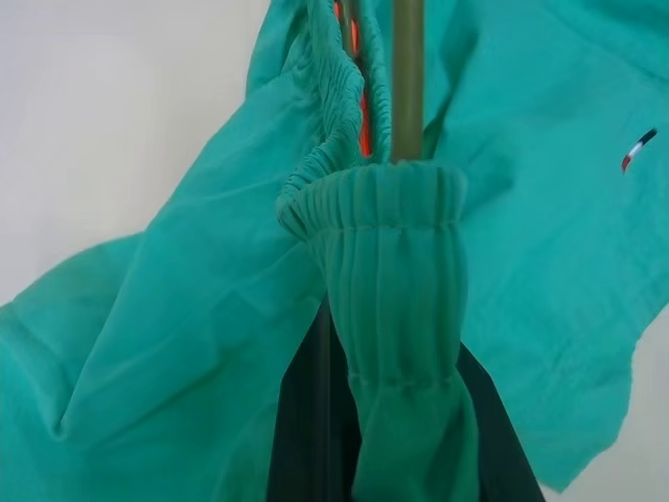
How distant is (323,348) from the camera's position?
0.064 metres

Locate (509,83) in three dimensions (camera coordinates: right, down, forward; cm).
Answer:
(7.8, -7.6, 18.2)

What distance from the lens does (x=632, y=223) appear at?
7.42 inches

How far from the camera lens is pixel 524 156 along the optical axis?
0.180 meters

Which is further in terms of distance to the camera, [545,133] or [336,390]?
[545,133]

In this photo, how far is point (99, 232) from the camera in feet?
0.639

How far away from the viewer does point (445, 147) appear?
0.180 meters

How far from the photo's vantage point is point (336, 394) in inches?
2.37

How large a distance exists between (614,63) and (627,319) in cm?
12.0

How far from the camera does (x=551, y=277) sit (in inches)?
7.25

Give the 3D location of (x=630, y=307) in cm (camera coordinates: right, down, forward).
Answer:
(13.6, 2.5, 18.7)

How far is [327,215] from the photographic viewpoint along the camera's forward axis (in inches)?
2.49

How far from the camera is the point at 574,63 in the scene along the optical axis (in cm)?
19.0

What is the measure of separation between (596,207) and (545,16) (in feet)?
0.301

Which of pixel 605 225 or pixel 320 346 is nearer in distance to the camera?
pixel 320 346

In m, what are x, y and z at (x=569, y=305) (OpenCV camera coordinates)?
(0.106, 0.024, 0.185)

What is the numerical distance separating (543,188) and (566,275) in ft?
0.134

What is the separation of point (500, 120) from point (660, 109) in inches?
3.07

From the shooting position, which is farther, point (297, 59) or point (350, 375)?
point (297, 59)

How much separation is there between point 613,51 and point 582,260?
10.1cm

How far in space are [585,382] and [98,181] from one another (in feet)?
0.832
